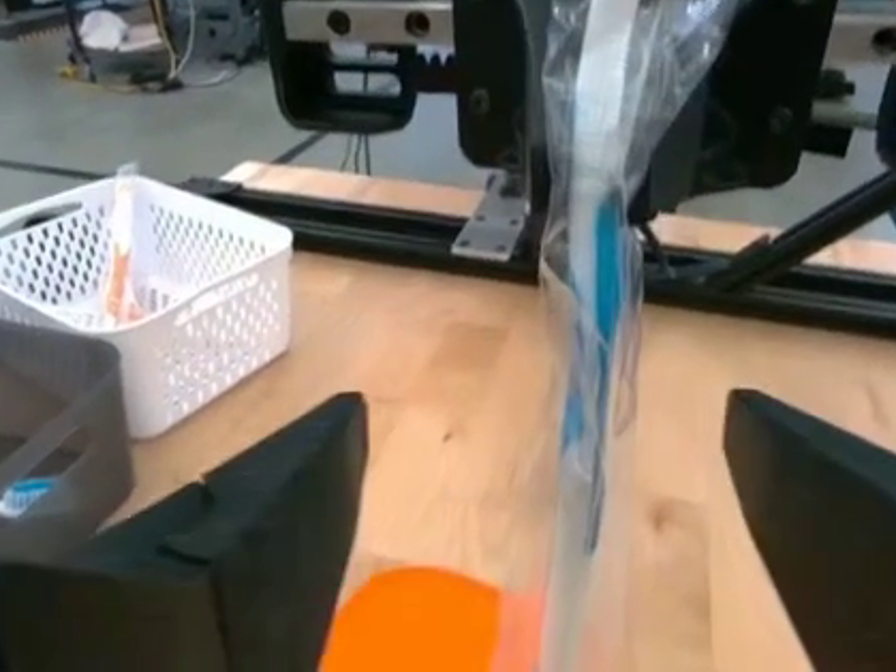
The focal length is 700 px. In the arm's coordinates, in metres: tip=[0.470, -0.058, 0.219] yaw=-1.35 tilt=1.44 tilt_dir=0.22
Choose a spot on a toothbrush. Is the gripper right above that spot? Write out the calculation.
Toothbrush: at (604, 108)
Spot straight below the gripper: (542, 414)
Error right in the image ~ 0.004 m
Error up in the image ~ 0.002 m
Image right, in the arm's axes = (cos(yaw), sin(yaw)) = (cos(-1.35), sin(-1.35)) = (0.219, -0.976)
Image up, in the arm's axes = (-sin(yaw), cos(yaw)) = (0.976, 0.219)
Move = error right * image right + error up * image up = 0.004 * (0.219, -0.976) + 0.002 * (0.976, 0.219) = (0.003, -0.003) m
New position = tip + move = (0.470, -0.058) + (0.003, -0.003) = (0.473, -0.061) m
Distance to move = sqrt(0.003**2 + (-0.003)**2) = 0.004 m
Lined up (within 0.02 m)? 0.004 < 0.02, so yes
